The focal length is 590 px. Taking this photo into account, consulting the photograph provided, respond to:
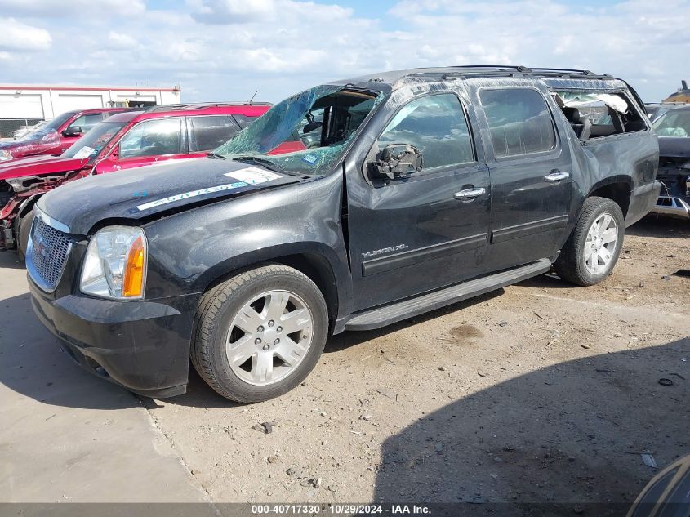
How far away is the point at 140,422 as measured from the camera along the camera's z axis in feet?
11.0

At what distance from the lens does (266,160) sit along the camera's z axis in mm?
4062

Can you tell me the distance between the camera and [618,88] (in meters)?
5.71

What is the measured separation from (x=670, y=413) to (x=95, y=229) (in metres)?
3.37

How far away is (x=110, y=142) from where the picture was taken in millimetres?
7258

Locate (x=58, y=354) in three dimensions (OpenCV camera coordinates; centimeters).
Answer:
(-204, 68, 422)

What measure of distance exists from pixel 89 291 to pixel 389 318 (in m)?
1.82

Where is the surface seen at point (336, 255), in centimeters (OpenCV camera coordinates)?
(-5, -2, 360)

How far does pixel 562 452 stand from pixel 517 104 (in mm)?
2715

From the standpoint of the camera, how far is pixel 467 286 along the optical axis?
175 inches

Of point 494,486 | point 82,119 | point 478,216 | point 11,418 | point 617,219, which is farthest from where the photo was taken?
point 82,119

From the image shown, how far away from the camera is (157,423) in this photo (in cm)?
336

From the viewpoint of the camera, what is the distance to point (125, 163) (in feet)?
23.4

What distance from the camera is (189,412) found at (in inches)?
137

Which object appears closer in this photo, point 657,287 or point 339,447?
point 339,447

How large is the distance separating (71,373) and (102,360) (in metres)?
1.05

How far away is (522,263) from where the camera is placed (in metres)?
4.81

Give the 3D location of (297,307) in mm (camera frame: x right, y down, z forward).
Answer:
(-282, 291, 3523)

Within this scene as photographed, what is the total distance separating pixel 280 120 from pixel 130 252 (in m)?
1.92

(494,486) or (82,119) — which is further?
(82,119)

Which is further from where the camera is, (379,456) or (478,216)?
(478,216)

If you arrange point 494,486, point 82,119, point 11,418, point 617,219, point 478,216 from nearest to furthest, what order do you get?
point 494,486 → point 11,418 → point 478,216 → point 617,219 → point 82,119

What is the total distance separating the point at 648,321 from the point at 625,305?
365 millimetres
